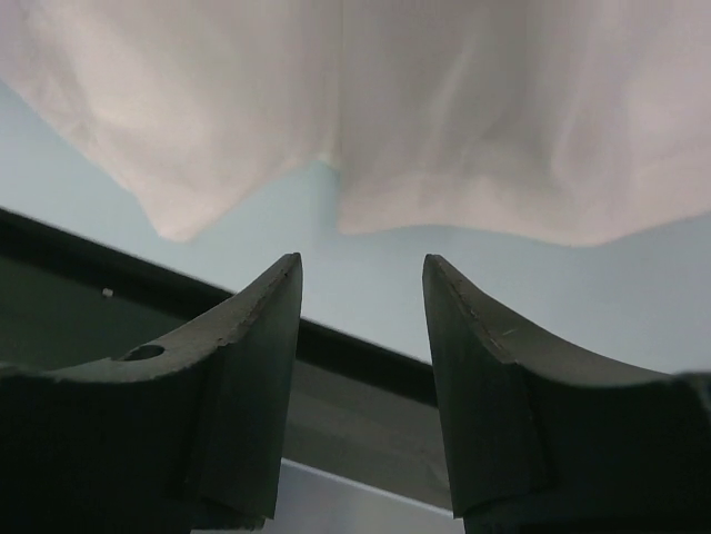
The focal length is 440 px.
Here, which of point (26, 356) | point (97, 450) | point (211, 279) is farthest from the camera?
point (26, 356)

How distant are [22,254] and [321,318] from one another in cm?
16.3

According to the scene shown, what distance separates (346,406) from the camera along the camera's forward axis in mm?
245

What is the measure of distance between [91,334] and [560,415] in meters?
0.264

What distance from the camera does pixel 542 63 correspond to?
0.141m

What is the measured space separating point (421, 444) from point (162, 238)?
0.179 metres

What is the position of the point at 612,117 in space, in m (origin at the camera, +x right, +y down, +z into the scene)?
(0.082, -0.047, 0.146)

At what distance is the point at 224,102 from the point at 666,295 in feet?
0.622

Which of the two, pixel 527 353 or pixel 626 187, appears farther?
pixel 626 187

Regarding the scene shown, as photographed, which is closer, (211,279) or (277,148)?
(277,148)

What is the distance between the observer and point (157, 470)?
0.062 meters

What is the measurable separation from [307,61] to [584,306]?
14.8cm

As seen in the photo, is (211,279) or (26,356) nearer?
(211,279)

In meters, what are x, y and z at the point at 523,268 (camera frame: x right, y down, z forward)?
(0.066, 0.003, 0.181)

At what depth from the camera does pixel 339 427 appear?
0.837 feet

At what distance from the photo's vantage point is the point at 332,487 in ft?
0.943

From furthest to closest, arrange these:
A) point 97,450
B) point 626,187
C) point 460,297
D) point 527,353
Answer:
1. point 626,187
2. point 460,297
3. point 527,353
4. point 97,450

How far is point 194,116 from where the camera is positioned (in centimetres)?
17.1

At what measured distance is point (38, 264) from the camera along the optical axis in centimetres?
23.1

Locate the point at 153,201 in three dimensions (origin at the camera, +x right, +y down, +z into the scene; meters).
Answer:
(-0.094, -0.026, 0.195)

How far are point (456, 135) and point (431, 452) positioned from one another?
0.601 feet

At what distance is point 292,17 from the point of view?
0.478 feet

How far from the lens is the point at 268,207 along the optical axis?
187 millimetres
